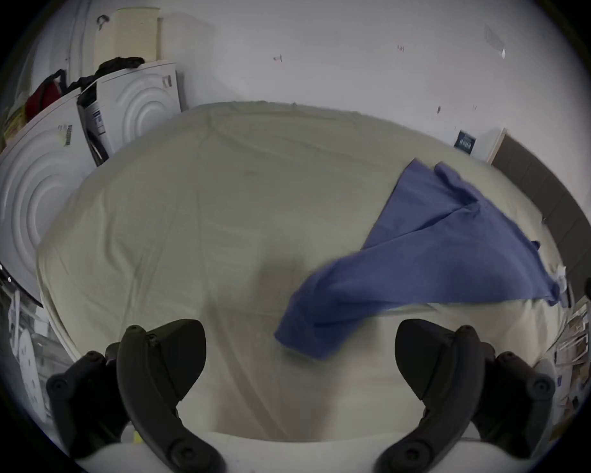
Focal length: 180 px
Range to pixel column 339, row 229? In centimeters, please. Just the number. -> 20.1
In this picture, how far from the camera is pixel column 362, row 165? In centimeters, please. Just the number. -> 29.0
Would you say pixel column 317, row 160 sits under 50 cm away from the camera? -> yes
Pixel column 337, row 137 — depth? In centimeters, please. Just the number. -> 36.1
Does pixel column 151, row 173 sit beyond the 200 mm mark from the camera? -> yes
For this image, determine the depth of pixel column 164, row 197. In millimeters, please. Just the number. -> 235
